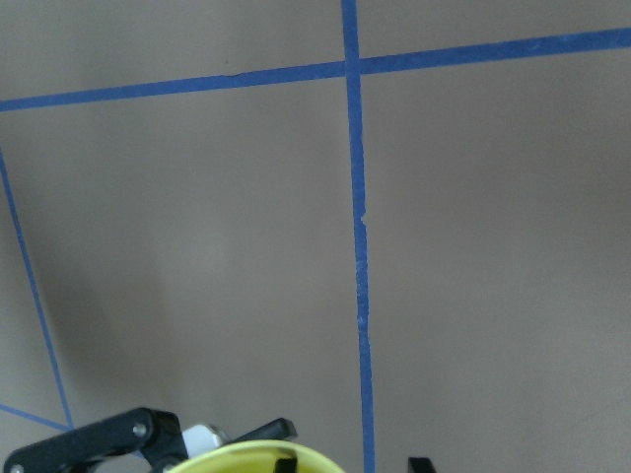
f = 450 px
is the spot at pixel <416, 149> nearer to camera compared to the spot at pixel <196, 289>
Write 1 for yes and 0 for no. 1
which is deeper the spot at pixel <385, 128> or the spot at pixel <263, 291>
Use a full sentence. Ranking the spot at pixel <385, 128> and the spot at pixel <263, 291> by depth, the farther comes out as the spot at pixel <263, 291>.
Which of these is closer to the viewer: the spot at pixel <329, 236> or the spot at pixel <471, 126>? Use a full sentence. Between the spot at pixel <329, 236> and the spot at pixel <471, 126>, the one more in the foreground is the spot at pixel <471, 126>.
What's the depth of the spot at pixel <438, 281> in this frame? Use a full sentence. The spot at pixel <438, 281> is at a depth of 32.0 centimetres.
